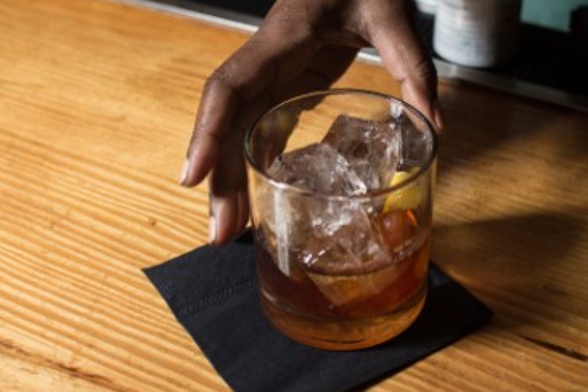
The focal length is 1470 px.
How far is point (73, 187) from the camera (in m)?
0.786
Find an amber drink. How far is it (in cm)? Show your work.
Position in the image: (343, 216)
Edges: (339, 90), (343, 347)
Size in the image = sqrt((343 - 339)^2 + (347 - 90)^2) = 257 px
True size ≈ 11.7 cm
Distance = focal length * true size / size in the image = 1470 * 11.7 / 257 = 66.9 cm
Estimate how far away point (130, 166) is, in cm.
80.5
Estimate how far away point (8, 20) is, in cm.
95.2
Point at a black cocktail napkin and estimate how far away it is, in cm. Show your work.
Position in the image: (281, 359)
Edges: (175, 317), (481, 323)
Size in the image = sqrt((481 - 175)^2 + (323 - 317)^2) = 306 px
True size ≈ 14.3 cm
Distance = focal length * true size / size in the image = 1470 * 14.3 / 306 = 68.7 cm
